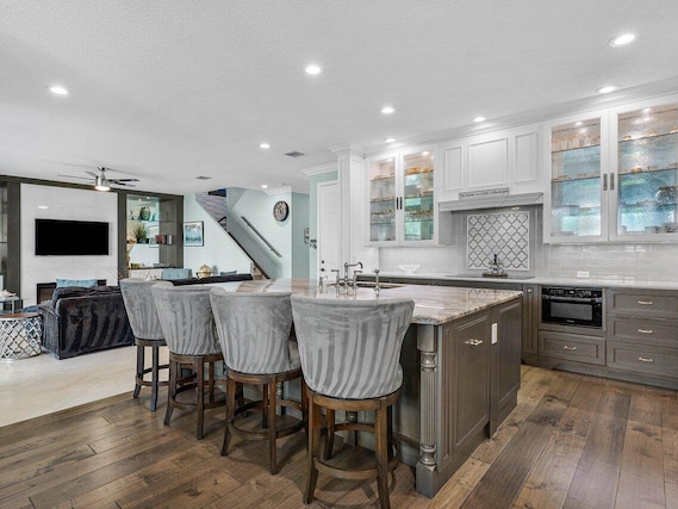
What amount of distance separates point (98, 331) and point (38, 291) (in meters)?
4.26

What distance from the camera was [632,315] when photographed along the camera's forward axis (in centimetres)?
337

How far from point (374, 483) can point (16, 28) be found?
346 cm

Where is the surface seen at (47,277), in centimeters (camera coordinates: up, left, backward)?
(-46, 592, -757)

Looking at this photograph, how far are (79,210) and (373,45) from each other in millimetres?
7962

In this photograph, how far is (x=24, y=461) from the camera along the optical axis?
7.01 ft

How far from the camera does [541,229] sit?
4.32 metres

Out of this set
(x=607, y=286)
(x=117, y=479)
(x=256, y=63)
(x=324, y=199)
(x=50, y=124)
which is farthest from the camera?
(x=324, y=199)

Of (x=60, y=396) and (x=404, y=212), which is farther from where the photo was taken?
(x=404, y=212)

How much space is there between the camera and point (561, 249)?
422cm

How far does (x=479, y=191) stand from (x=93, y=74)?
3942mm

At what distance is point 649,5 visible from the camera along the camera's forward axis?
2.27 m

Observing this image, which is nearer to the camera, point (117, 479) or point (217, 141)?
point (117, 479)

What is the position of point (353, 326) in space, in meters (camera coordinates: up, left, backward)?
(-0.31, -0.06, -1.64)

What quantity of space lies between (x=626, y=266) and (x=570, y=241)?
0.63 m

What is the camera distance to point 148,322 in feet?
9.29

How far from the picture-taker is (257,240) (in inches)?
373

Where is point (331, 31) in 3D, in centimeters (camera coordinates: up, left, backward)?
(146, 5, -247)

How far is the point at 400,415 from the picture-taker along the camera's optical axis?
6.96ft

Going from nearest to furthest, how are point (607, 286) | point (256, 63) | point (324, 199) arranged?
1. point (256, 63)
2. point (607, 286)
3. point (324, 199)

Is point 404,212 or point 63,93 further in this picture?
point 404,212

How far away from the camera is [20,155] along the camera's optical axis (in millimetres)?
5557

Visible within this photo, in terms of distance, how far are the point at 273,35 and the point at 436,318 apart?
2096 mm
